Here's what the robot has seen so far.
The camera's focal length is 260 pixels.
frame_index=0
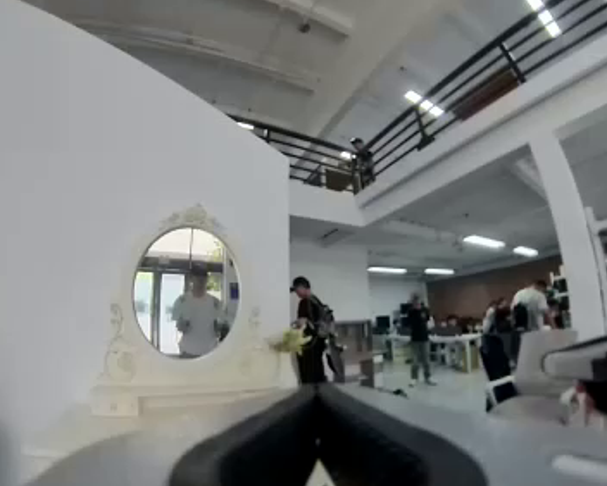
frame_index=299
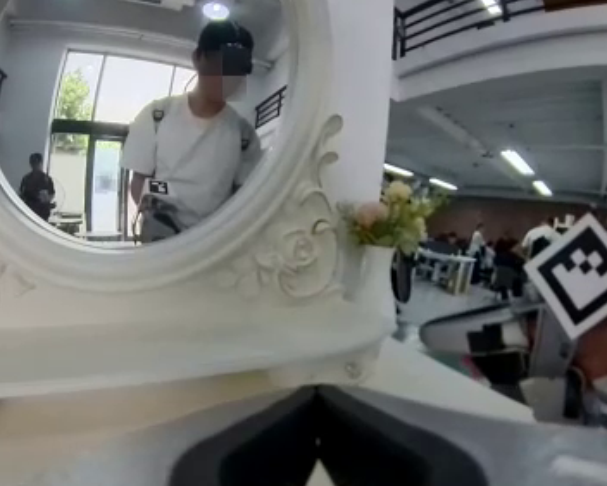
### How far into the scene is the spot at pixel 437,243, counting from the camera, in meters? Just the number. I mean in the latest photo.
5.09

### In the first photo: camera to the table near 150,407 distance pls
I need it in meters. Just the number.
0.81

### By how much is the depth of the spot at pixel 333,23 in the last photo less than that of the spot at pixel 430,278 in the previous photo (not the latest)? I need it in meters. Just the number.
5.18

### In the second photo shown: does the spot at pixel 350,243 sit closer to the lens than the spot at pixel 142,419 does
no

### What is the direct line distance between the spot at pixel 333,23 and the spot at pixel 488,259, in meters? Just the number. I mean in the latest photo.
5.61

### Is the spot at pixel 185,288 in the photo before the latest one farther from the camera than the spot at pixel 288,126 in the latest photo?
yes

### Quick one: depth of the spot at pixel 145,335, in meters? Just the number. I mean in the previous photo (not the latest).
0.92

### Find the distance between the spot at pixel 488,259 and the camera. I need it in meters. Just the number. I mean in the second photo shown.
4.58

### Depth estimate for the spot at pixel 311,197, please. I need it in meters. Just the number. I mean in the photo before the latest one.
3.27

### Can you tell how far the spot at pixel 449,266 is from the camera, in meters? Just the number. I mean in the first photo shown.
5.42

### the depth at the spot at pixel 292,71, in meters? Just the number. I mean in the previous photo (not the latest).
4.57

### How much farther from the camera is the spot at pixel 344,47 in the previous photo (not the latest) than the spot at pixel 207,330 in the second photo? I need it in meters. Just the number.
3.75

